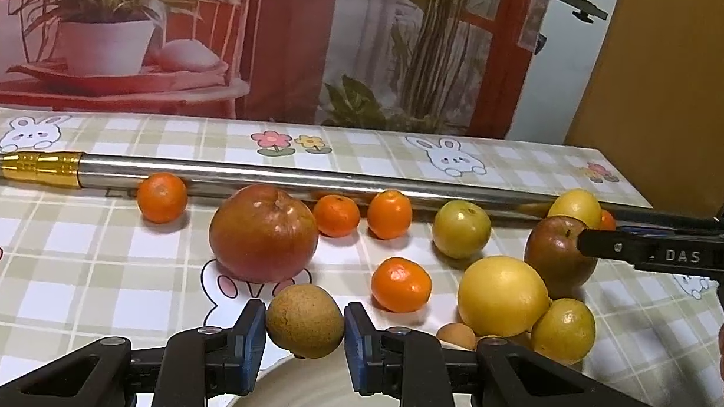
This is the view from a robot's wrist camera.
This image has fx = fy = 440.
The image puts the red apple seen at x=263, y=234 at a depth of 25 cm.
The true width of the red apple seen at x=263, y=234 is 6 cm.
The camera sees the big russet apple seen at x=551, y=253 at a depth of 26 cm.
